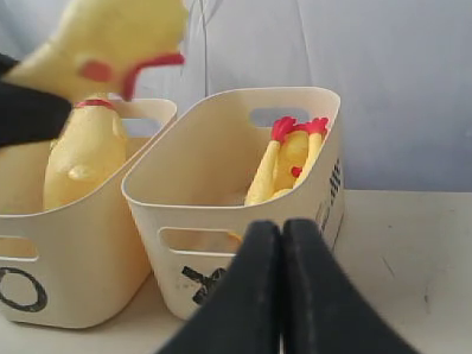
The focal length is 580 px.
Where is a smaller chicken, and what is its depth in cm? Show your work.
Position in the image: (89, 151)
Endpoints: (44, 183), (119, 117)
Size in the image = √((119 − 44)² + (183 − 117)²) = 100 px
Actual size ≈ 11.0 cm
Depth = focal length × actual size ÷ size in the image = 580 × 11.0 ÷ 100 = 63.8 cm
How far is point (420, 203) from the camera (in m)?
0.670
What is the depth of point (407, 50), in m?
0.746
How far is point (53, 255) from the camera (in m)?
0.518
